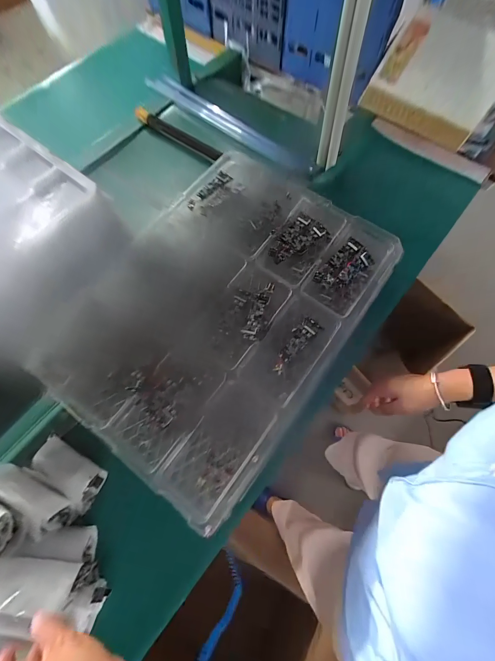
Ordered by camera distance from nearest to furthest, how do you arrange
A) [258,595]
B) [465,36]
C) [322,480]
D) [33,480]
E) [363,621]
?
[363,621] → [33,480] → [465,36] → [258,595] → [322,480]

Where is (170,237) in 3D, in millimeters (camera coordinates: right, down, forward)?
(-144, -174, 528)

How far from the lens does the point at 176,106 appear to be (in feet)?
2.475

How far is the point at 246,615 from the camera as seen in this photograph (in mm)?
739

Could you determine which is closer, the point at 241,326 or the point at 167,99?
the point at 241,326

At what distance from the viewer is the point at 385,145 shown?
0.711 meters

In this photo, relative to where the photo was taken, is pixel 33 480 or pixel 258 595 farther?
pixel 258 595

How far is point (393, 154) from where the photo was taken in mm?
721

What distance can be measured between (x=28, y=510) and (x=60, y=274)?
0.389 m

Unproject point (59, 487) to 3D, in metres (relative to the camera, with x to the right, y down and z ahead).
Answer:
(-0.270, 0.225, 0.407)

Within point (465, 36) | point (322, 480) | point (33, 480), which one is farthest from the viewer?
point (322, 480)

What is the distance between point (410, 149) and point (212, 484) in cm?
88.6

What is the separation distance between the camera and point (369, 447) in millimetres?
720

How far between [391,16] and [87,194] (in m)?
0.675

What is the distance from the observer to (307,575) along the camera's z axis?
55.7cm

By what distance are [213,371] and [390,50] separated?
0.821 m

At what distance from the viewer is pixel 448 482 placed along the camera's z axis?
22.4 centimetres

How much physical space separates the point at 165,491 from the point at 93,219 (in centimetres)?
45.2

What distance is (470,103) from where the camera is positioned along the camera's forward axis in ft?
2.071

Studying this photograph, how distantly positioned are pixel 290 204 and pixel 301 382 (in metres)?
0.352

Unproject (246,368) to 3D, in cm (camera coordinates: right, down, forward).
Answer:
(-0.1, 5.8, 43.7)

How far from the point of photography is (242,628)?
0.716 meters
